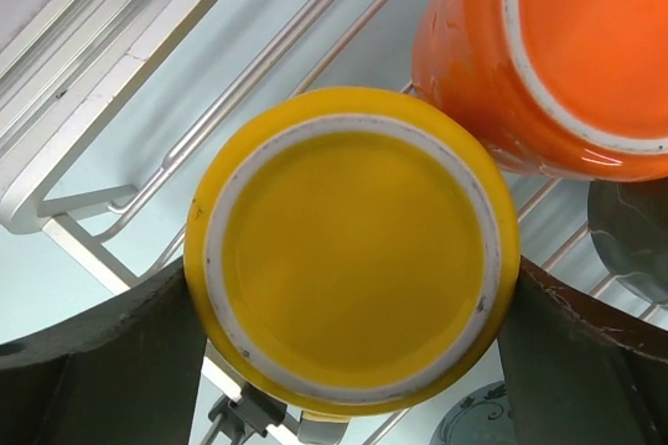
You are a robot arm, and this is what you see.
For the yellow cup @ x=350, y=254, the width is 8.1 cm.
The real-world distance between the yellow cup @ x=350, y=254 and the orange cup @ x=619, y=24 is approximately 7.9 cm.
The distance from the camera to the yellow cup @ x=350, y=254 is 11.7 cm.
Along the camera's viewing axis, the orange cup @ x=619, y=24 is 10.5 cm out.
